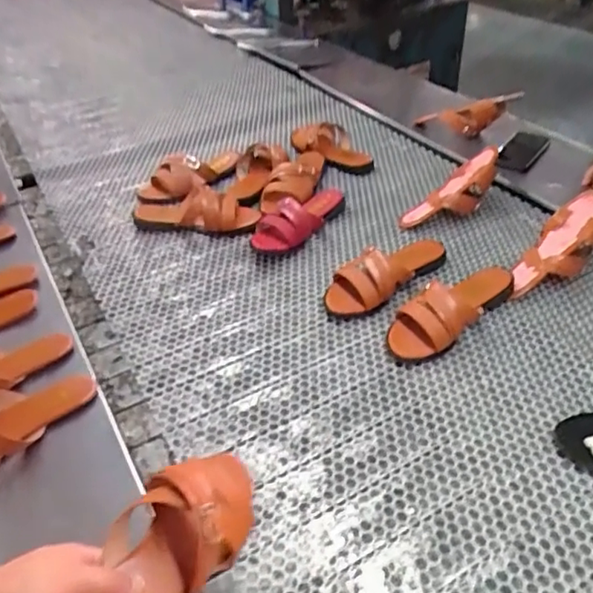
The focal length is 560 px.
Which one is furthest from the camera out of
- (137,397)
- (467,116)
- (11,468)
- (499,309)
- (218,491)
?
(467,116)

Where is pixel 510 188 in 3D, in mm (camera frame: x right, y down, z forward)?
(442, -224, 1168)

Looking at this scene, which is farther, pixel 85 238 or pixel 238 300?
pixel 85 238

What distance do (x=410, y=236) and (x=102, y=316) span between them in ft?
1.83

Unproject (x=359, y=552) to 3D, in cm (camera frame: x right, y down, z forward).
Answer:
(6.7, 27.1, 59.8)

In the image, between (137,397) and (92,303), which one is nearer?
(137,397)

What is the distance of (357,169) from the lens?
1224 millimetres

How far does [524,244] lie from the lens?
1.00m

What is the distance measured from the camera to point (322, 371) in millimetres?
790

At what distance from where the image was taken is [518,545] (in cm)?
59.5

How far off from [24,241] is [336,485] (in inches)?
29.28

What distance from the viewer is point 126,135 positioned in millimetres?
1468

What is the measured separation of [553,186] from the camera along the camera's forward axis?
1.16m

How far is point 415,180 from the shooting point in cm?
120.1

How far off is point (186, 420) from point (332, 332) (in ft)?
0.83

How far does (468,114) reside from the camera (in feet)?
4.03

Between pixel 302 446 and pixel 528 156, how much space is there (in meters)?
0.84

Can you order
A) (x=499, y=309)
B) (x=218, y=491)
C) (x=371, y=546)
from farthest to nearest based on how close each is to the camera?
(x=499, y=309)
(x=371, y=546)
(x=218, y=491)

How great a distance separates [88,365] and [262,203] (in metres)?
0.49

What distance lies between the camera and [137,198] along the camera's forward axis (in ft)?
3.86

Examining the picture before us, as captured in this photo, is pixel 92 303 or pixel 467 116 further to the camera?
pixel 467 116

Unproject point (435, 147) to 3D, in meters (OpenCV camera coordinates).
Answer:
(0.320, -0.344, 1.304)

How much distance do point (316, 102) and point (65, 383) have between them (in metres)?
1.12
